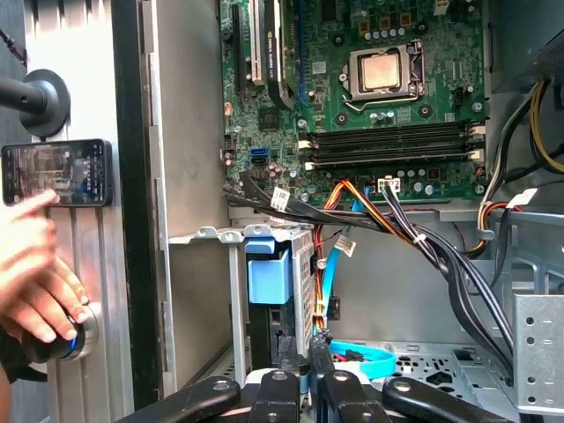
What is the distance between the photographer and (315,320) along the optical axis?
27.5 centimetres

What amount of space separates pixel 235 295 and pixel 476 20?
0.309 meters

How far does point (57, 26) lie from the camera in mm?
426

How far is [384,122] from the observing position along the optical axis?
1.059 ft

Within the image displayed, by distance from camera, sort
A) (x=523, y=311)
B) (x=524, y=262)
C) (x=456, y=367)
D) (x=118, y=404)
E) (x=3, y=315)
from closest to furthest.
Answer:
(x=523, y=311)
(x=524, y=262)
(x=456, y=367)
(x=3, y=315)
(x=118, y=404)

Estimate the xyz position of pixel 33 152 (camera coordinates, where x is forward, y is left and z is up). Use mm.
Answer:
(426, 307, 78)

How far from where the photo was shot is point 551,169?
266 mm

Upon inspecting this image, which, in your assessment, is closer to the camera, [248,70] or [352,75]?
[352,75]

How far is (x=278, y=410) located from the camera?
0.090 metres

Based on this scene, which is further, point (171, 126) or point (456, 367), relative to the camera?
point (456, 367)

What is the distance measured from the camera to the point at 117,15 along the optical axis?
207 mm

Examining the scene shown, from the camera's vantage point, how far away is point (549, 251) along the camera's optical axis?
20.6cm

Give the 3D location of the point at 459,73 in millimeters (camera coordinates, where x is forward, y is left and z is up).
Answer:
(307, -158, 126)

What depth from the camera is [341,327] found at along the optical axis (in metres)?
0.359

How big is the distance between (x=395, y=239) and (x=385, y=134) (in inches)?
4.03

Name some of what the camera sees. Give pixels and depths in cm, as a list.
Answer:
- disk (269, 278): 20.9 cm
- phone (57, 172): 41.8 cm

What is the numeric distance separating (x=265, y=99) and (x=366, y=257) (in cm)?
18.9

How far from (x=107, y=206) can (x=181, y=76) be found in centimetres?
20.9
